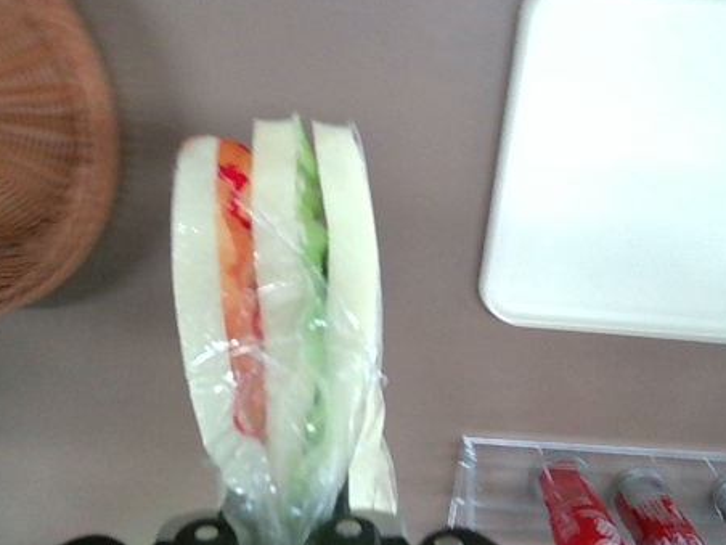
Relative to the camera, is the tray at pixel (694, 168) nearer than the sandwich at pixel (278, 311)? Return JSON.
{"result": false}
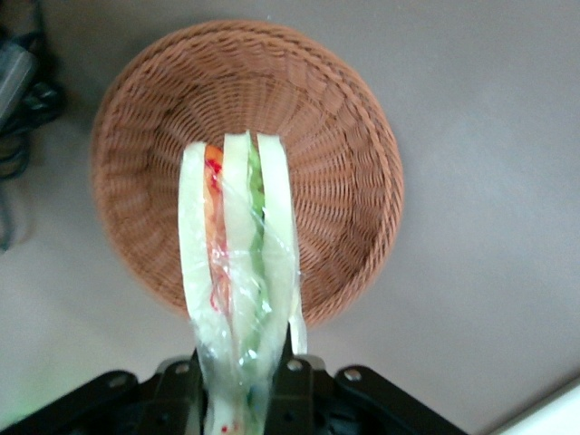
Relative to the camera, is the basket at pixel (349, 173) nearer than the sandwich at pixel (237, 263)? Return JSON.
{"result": false}
